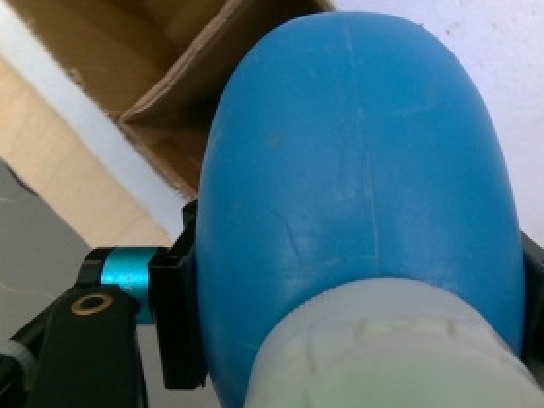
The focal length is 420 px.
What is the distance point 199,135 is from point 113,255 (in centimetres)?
15.9

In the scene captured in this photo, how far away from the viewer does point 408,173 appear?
7.2 cm

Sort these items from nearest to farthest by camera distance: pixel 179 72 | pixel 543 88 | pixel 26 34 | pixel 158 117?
pixel 179 72 < pixel 158 117 < pixel 543 88 < pixel 26 34

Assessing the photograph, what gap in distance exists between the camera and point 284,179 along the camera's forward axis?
74mm

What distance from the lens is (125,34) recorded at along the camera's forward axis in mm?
261

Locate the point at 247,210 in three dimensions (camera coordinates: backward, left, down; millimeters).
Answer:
(-75, 4, 1)

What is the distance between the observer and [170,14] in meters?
0.334

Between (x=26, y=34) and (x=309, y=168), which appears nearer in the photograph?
(x=309, y=168)

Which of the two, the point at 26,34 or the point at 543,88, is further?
the point at 26,34

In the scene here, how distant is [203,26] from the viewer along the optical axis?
331 mm

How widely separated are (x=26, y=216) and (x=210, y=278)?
1.281 metres

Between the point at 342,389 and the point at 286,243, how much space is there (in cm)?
2.9

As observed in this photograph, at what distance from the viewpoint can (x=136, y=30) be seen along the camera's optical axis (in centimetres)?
28.5

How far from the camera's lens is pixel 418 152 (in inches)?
2.88

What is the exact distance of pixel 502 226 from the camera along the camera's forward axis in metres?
0.075

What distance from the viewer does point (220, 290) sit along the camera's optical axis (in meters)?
0.077

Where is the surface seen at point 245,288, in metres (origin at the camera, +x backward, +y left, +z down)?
(-0.074, 0.004, 0.015)

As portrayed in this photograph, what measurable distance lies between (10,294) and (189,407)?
2.034 feet

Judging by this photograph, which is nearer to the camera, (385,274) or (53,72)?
(385,274)

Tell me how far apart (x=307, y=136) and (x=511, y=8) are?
291 mm

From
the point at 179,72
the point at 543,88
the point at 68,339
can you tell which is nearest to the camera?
the point at 68,339

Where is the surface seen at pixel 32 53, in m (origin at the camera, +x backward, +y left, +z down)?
(-0.371, 0.200, -0.126)

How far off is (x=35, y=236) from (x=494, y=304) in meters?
1.314
